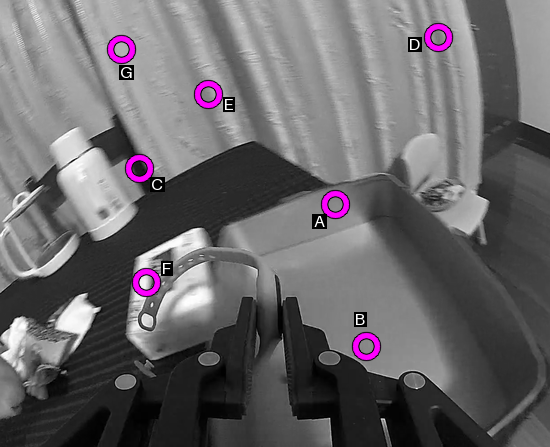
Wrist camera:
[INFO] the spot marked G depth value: 55 cm.
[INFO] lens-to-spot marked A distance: 29 cm.
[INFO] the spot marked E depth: 68 cm.
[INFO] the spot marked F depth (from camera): 26 cm.
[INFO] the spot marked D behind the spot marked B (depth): 62 cm.
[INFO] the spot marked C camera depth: 74 cm.
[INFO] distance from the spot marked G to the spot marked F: 66 cm.
